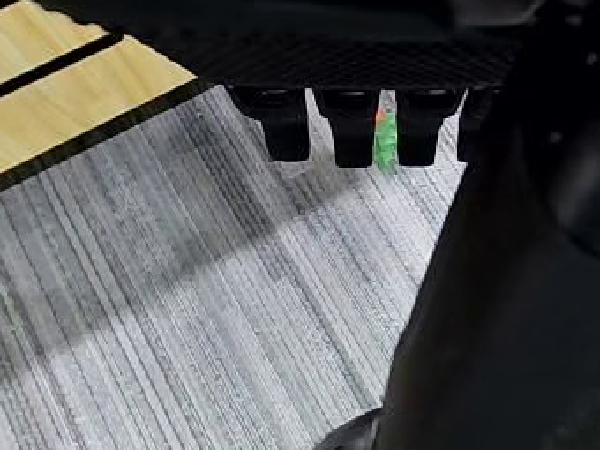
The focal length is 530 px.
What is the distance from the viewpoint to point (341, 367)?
0.619 metres

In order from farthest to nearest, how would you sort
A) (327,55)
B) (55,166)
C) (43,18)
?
(55,166) > (43,18) > (327,55)

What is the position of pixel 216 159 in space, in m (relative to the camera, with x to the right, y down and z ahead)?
(-0.103, -0.084, 0.713)

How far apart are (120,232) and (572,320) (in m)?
0.692

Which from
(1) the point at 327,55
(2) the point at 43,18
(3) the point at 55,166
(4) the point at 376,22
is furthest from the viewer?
(3) the point at 55,166

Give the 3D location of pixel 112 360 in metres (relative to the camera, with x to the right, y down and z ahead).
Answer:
(-0.206, 0.153, 0.654)

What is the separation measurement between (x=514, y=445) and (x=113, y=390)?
647 mm

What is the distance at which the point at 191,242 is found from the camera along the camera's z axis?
684mm

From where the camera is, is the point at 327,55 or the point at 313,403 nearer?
the point at 327,55

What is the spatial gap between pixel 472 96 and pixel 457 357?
8.3 centimetres

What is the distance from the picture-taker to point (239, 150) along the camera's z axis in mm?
713

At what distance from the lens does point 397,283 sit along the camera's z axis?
0.638 m

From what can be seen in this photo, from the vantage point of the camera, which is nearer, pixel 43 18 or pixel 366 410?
pixel 43 18

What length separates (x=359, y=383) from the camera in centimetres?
61.0

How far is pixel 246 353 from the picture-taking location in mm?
637

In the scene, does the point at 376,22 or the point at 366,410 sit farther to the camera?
the point at 366,410

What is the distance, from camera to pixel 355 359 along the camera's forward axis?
2.032 ft

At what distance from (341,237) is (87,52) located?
0.326 meters

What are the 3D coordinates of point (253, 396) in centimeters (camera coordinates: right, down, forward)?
(-4.9, 19.2, 62.2)

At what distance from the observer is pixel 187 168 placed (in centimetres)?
71.4

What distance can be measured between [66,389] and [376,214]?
1.316ft

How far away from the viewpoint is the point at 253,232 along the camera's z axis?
2.228 feet

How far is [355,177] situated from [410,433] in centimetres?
62.4
